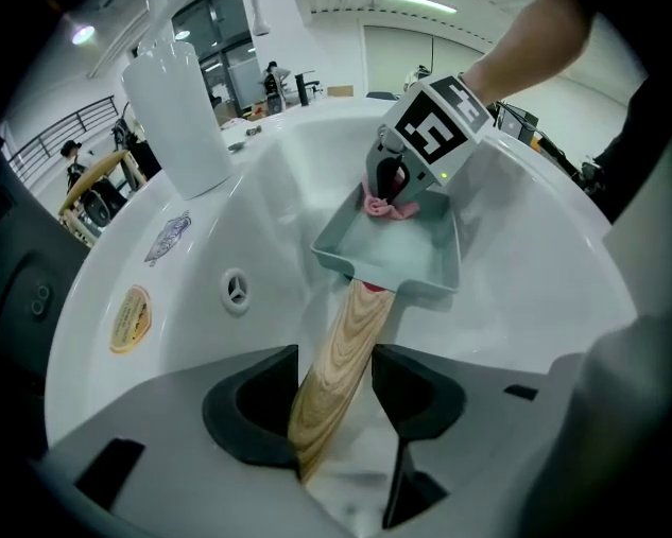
**Question:** Out of the point at column 305, row 292 and the point at column 260, row 320, which is closer in?
**Answer:** the point at column 260, row 320

**Question:** Which would the camera see as farther away: the point at column 199, row 173 or the point at column 478, row 289?
**Answer:** the point at column 478, row 289

**Question:** What's the range from the camera to the point at column 440, row 202?
**Answer:** approx. 22.7 centimetres

**Question:** From the camera, how far is the point at column 344, row 283?
**Answer:** approx. 20.6 centimetres

**Question:** Next, the distance between the point at column 440, row 202 and the point at column 436, row 302.
**Answer:** approx. 16.8 centimetres

**Question:** Checking: how far is the point at column 436, row 302 from my camera right now?
**Answer:** approx. 17.8 centimetres

